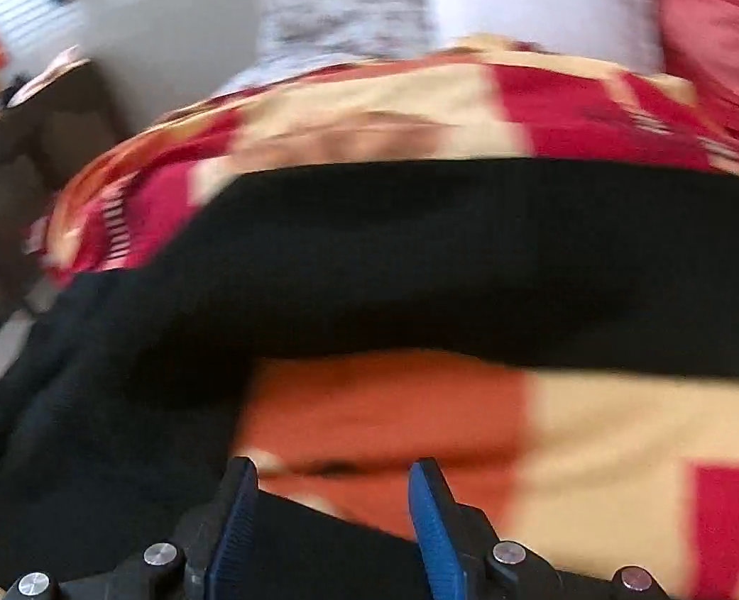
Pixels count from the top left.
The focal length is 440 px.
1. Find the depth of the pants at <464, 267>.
21.8 cm from the camera.
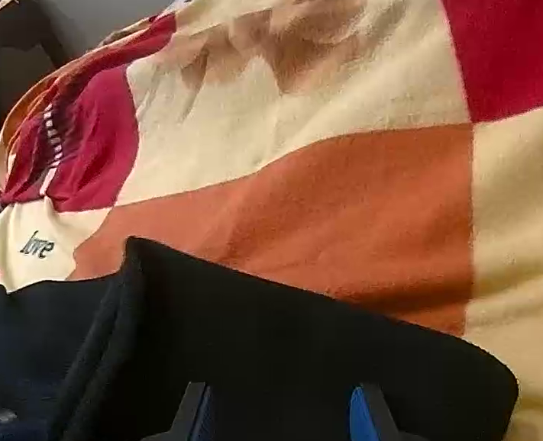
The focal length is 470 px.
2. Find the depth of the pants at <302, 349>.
14.4 cm from the camera.
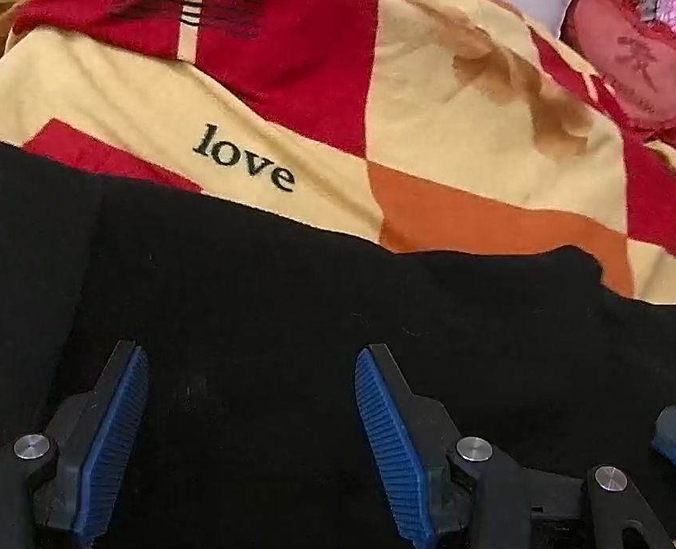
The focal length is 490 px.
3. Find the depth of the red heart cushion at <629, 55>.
82.1 cm from the camera.
